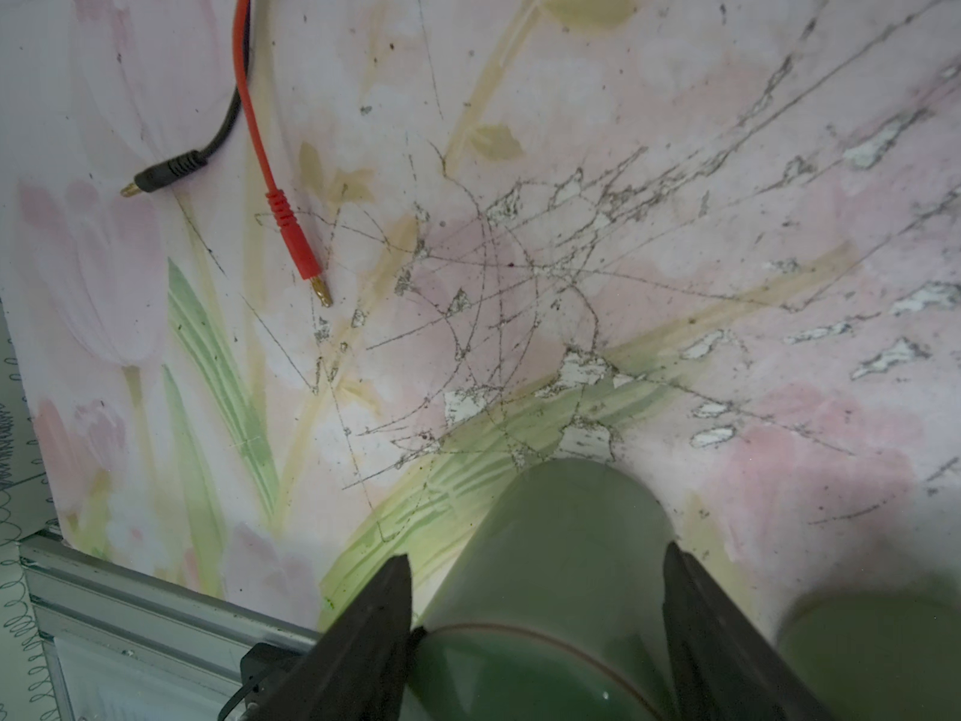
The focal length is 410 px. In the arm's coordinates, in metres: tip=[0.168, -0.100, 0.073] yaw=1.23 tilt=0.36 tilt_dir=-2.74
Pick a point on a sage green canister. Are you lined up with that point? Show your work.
Sage green canister: at (518, 632)
Where the gripper would land: (540, 579)
Gap right in the image ~ -0.002 m
Gap up in the image ~ -0.002 m
Image right, in the arm's axes = (cos(yaw), sin(yaw)) = (cos(1.23), sin(1.23)) = (0.334, 0.942)
Image up, in the arm's axes = (-sin(yaw), cos(yaw)) = (-0.942, 0.334)
Move = gap right * image right + gap up * image up = -0.002 * (0.334, 0.942) + (-0.002) * (-0.942, 0.334) = (0.001, -0.003) m
New position = tip + move = (0.168, -0.100) + (0.001, -0.003) = (0.169, -0.103) m
Distance to move = sqrt(0.001**2 + (-0.003)**2) = 0.003 m
Lined up (within 0.02 m)? 0.003 < 0.02, so yes
